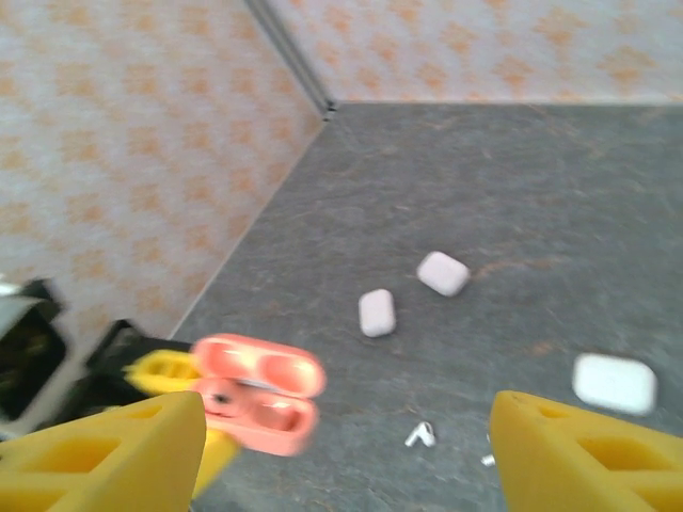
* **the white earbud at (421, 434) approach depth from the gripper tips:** 228 millimetres
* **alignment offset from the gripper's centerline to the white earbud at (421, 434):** 75 millimetres right, 276 millimetres down
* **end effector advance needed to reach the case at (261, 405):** 74 millimetres
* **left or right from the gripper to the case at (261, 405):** left
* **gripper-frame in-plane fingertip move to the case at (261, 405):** 39 millimetres left, 76 millimetres down
